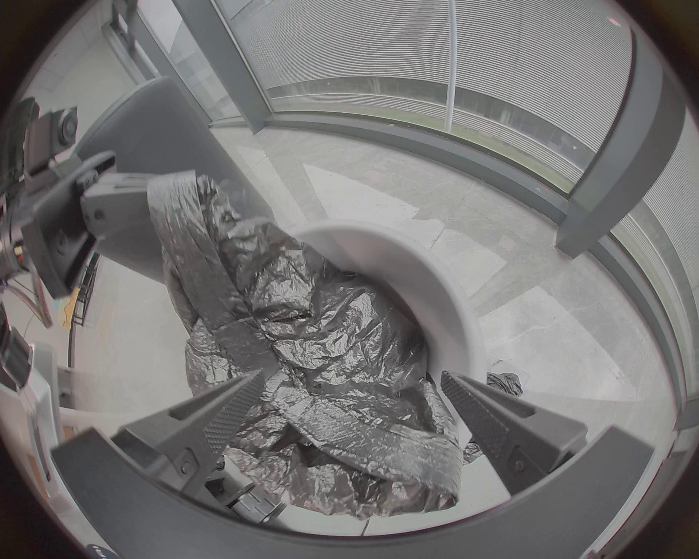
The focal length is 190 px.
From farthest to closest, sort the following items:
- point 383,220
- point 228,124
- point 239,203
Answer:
1. point 228,124
2. point 383,220
3. point 239,203

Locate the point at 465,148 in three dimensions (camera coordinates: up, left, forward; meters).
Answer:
(0.378, -0.335, 0.423)

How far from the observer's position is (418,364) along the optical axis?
160mm

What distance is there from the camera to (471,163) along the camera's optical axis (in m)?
0.412

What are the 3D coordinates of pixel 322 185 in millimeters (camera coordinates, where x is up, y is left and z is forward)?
(286, 82, 535)

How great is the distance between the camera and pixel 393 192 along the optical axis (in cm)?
46.8

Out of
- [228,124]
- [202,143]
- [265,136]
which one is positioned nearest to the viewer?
[202,143]

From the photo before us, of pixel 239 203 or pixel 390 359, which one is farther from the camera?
pixel 239 203

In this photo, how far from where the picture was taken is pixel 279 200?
0.555 m

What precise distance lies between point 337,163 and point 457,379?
0.657m

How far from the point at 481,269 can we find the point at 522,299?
11.1cm

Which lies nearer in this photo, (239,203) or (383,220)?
(239,203)

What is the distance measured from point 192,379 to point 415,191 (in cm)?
55.2

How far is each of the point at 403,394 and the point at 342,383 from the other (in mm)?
54

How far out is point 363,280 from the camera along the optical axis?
200mm

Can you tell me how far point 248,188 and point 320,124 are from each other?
55.7 centimetres

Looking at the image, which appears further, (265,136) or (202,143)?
(265,136)

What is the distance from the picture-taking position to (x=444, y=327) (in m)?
0.135

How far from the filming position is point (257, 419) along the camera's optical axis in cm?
12.3

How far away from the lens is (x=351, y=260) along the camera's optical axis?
19.6 cm

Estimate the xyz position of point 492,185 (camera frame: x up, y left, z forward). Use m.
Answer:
(0.260, -0.397, 0.413)

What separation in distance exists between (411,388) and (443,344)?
0.145 feet

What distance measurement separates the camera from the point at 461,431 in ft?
0.282
